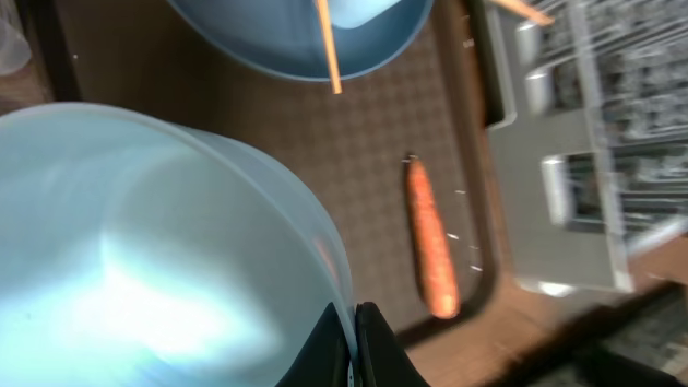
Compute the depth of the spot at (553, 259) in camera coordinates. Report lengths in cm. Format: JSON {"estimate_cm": 30.2}
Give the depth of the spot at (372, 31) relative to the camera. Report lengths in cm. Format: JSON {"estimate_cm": 26.3}
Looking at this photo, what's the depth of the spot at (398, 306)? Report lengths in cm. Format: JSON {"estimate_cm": 29.8}
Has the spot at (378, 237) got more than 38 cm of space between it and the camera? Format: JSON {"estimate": false}
